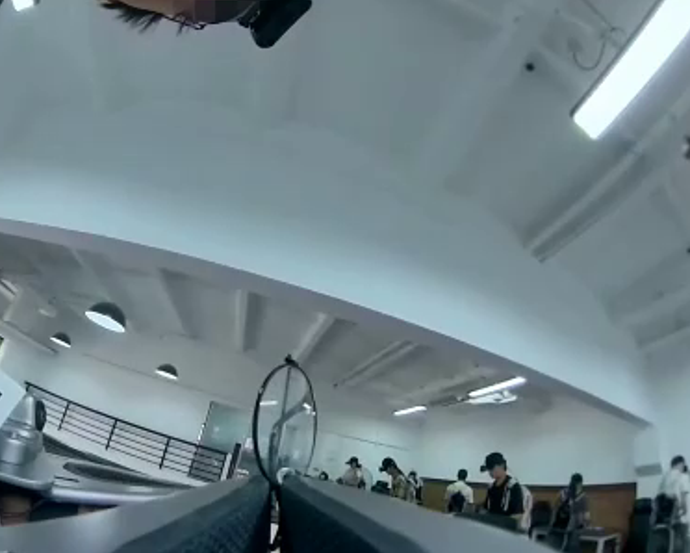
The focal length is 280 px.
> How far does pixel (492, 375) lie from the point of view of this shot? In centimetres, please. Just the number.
455
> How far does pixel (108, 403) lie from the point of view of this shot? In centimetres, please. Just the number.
412
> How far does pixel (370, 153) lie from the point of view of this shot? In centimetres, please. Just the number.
246
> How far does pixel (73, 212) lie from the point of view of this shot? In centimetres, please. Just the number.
123
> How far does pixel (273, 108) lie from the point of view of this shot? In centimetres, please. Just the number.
215
